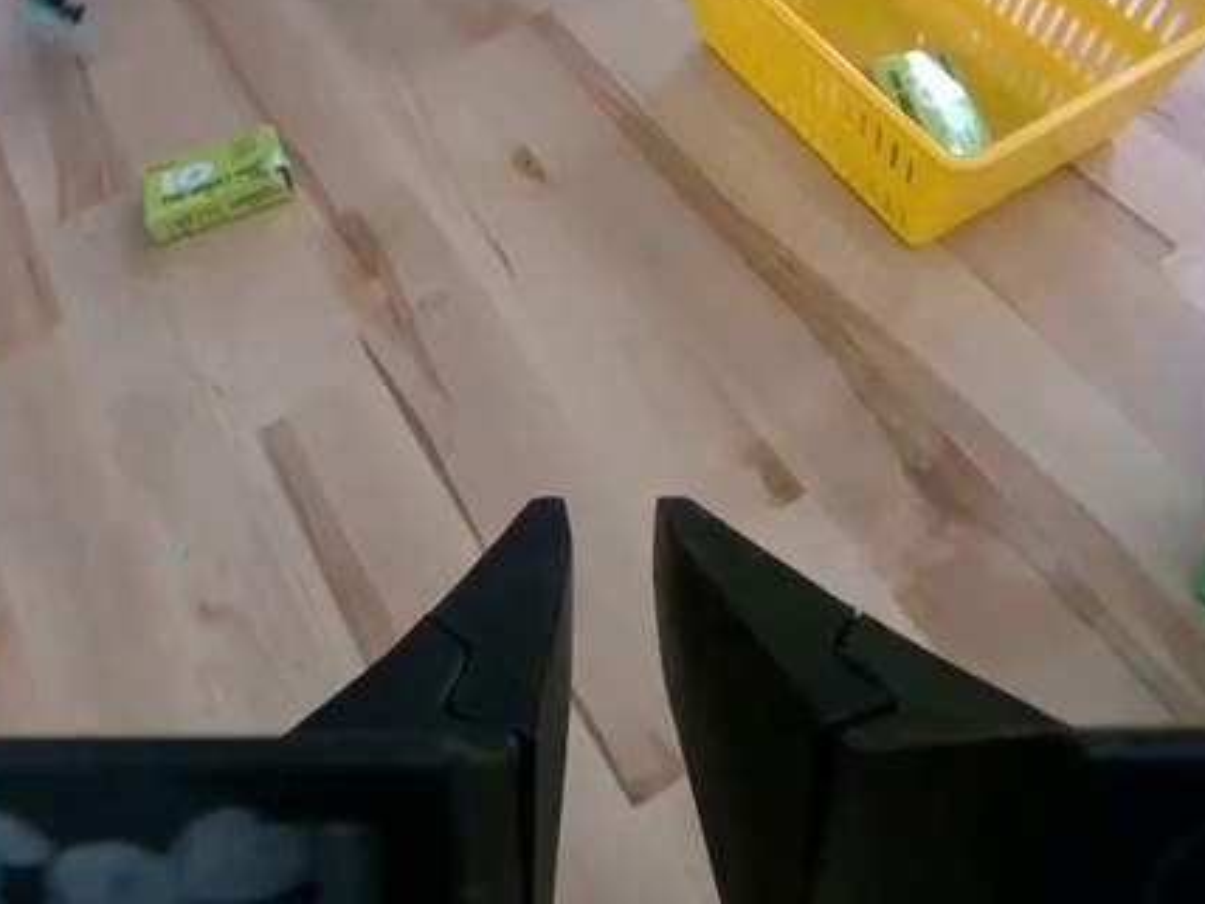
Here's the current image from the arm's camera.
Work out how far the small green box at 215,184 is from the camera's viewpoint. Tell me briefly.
The estimated depth of the small green box at 215,184 from the camera is 329mm.
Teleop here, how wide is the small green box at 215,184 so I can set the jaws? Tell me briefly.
The small green box at 215,184 is roughly 30mm across.
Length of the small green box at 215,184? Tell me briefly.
Taking its longest dimension, the small green box at 215,184 measures about 55mm.
